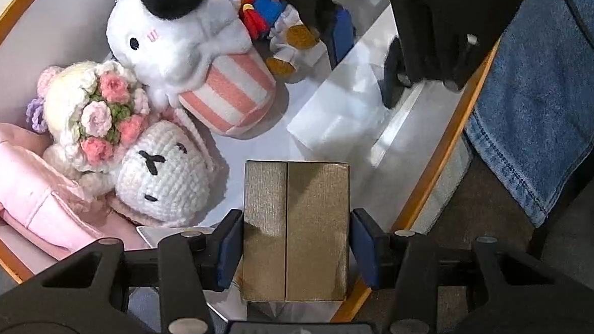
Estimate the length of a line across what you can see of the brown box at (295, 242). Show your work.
Real size ≈ 5.4 cm
Opposite edges: (294, 300), (297, 161)
Apparent size = sqrt((297 - 294)^2 + (300 - 161)^2) = 139 px
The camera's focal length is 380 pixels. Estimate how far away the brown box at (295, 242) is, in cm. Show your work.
Depth = focal length * real size / apparent size = 380 * 5.4 / 139 = 14.8 cm
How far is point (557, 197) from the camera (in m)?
0.266
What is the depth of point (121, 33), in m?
0.218
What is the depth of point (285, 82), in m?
0.289
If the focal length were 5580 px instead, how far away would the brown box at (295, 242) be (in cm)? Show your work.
Depth = focal length * real size / apparent size = 5580 * 5.4 / 139 = 216.8 cm
